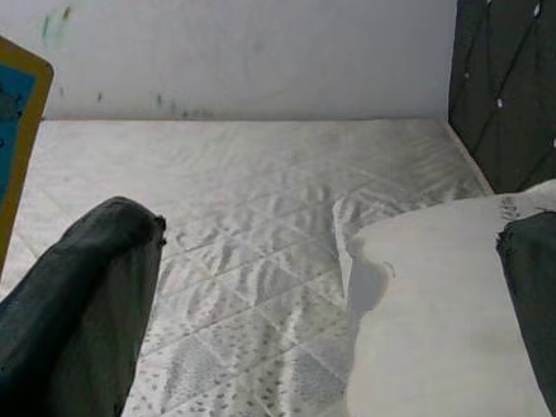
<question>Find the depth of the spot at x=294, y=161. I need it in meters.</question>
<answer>~1.25m</answer>
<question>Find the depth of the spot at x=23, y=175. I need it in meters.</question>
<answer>~0.28m</answer>
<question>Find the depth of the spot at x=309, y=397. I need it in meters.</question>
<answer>~0.61m</answer>
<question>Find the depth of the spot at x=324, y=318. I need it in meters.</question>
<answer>~0.73m</answer>
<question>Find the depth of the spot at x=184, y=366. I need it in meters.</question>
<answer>~0.65m</answer>
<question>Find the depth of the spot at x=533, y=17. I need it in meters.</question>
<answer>~0.85m</answer>
